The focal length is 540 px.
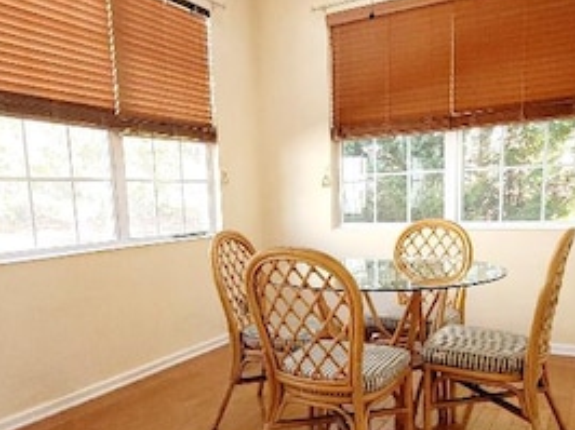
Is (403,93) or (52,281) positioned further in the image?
(403,93)

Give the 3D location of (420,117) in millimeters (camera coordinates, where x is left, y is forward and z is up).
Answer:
(-898, 3782, 616)

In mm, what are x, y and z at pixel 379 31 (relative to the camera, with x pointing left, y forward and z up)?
(-635, 3950, 1221)

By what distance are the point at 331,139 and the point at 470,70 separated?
1060mm

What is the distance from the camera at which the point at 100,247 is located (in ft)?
10.1

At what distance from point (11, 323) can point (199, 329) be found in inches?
55.2

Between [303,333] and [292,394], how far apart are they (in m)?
0.24

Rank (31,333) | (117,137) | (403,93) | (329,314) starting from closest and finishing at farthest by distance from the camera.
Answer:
(329,314) < (31,333) < (117,137) < (403,93)

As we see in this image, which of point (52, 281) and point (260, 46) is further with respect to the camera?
point (260, 46)

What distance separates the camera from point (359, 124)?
403 centimetres

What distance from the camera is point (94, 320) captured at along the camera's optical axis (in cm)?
298

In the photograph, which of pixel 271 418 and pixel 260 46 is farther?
pixel 260 46

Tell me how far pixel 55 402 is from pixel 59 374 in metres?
0.14

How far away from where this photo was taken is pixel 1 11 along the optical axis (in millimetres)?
2645

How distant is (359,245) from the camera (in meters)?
4.08

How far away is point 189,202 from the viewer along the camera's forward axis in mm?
3811

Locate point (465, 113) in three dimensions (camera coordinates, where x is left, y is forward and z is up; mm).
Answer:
(-1151, 3616, 617)

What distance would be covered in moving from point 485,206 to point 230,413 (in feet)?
7.15

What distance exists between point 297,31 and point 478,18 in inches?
51.4

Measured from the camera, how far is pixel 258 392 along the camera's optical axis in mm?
2847

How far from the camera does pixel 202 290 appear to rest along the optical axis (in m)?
3.78

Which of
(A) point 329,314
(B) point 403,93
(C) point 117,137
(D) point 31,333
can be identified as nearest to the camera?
(A) point 329,314

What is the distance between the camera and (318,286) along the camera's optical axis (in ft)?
5.72
